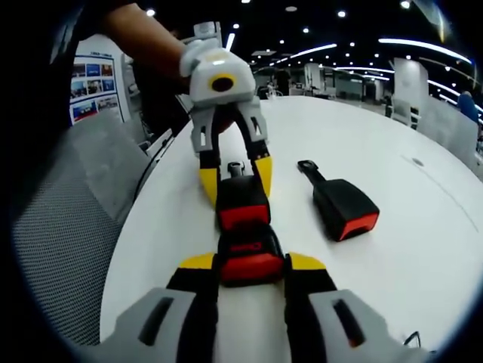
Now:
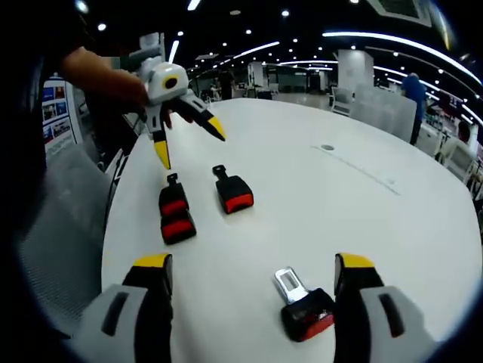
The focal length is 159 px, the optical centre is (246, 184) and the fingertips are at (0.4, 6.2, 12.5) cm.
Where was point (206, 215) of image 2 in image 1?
[298, 238]
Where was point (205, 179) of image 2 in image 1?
[289, 177]
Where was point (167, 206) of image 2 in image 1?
[232, 211]
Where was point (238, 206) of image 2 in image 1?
[355, 230]
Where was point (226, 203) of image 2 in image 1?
[346, 224]
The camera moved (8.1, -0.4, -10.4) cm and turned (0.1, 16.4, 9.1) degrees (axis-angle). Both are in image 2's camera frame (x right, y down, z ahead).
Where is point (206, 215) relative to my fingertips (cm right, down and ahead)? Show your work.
Match in image 1: (298, 238)
Lens distortion: too large to triangulate
Depth by eye ≈ 24.8 cm
Right of the camera ≈ -6.4 cm
Down from the camera ≈ 5.0 cm
From the fingertips = (right, down, depth) − fingertips = (-6.4, 5.0, 24.8) − (0.4, 6.2, 12.5) = (-6.8, -1.2, 12.3) cm
Would closing now pinch that exact spot? no
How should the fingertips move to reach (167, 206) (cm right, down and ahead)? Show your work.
Match in image 1: (232, 211)
Lens distortion: too large to triangulate
Depth by eye ≈ 23.3 cm
Right of the camera ≈ -12.6 cm
Down from the camera ≈ 3.4 cm
From the fingertips = (right, down, depth) − fingertips = (-12.6, 3.4, 23.3) − (0.4, 6.2, 12.5) = (-13.0, -2.8, 10.8) cm
Would closing now pinch that exact spot? no
